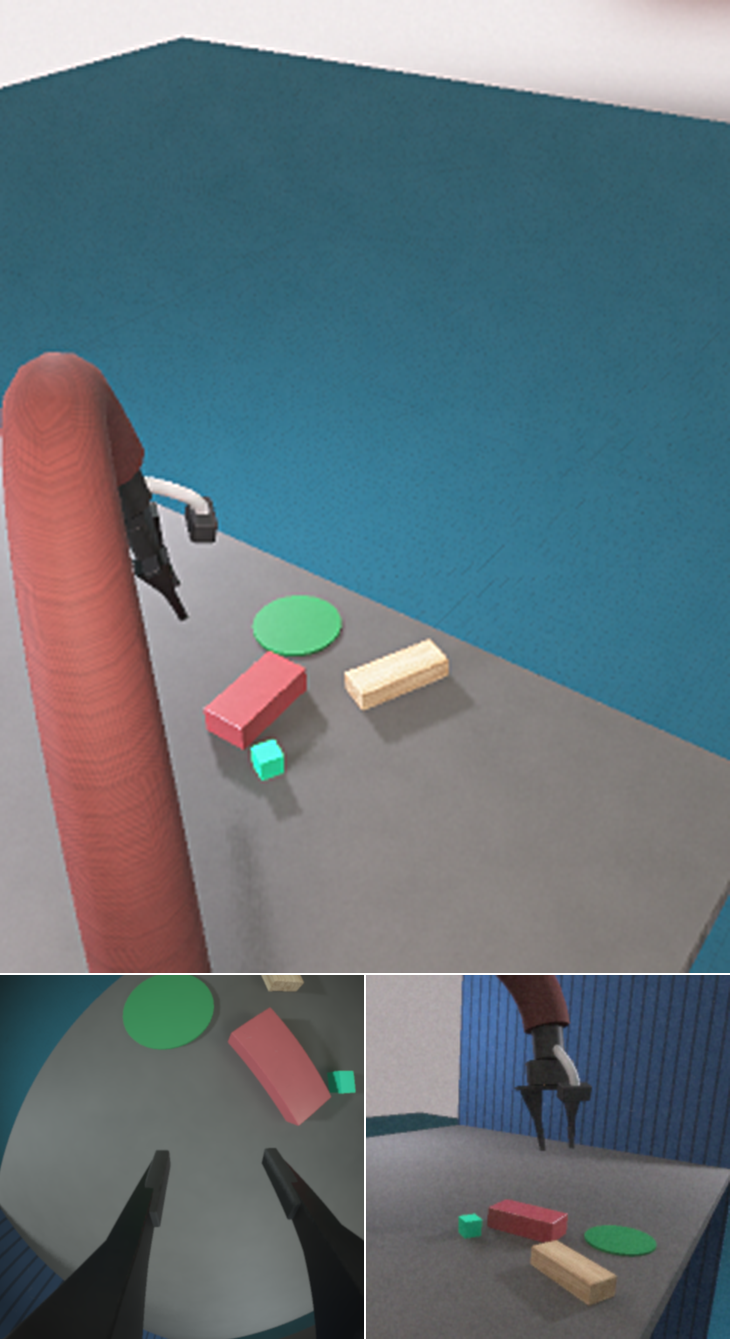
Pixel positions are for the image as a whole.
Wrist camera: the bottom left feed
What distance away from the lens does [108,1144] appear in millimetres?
206

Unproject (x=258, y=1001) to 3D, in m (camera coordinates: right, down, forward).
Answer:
(0.081, -0.165, 0.128)

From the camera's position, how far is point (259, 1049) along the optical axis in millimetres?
124

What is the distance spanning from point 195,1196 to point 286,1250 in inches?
7.17

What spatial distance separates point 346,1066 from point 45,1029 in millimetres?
1472

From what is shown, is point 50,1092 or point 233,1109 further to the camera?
point 50,1092

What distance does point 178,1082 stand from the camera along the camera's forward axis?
172 millimetres

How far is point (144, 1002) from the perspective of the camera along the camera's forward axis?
0.141m

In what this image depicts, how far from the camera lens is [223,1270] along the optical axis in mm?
256

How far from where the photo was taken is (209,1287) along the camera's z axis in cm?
28.0

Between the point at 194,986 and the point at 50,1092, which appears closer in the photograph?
the point at 194,986

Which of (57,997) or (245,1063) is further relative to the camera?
(57,997)

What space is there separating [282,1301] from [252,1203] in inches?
13.69

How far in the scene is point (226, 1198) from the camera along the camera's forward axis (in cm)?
20.9

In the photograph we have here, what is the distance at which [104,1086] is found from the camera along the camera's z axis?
0.183m

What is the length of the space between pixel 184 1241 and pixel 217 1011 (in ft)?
0.952

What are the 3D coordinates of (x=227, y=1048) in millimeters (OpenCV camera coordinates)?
(45, -107, 154)
